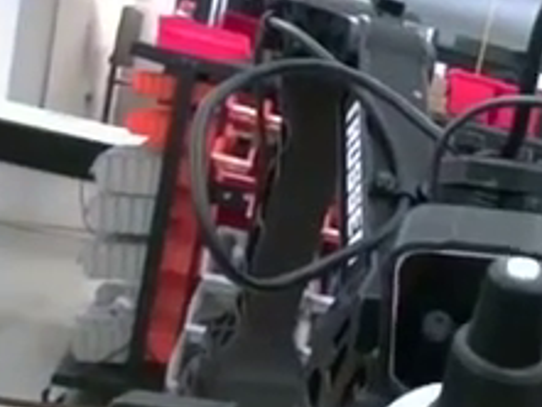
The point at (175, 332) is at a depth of 99.9in.
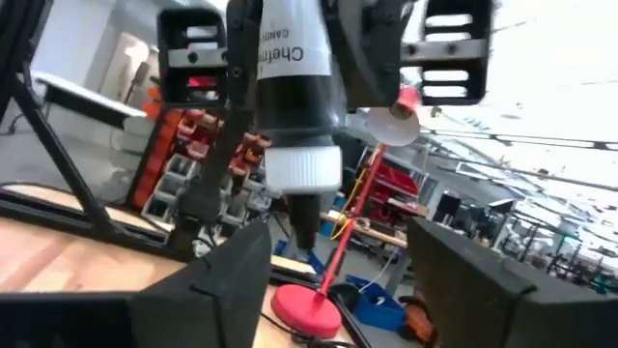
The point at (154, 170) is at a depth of 90.2in.
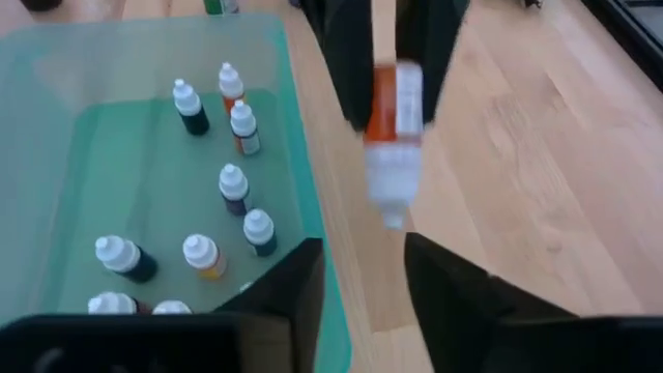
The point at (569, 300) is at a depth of 8.6in.
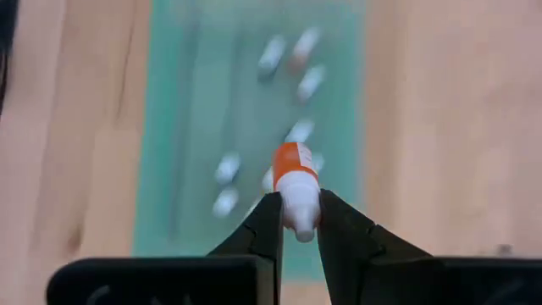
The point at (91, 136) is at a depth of 10.6in.
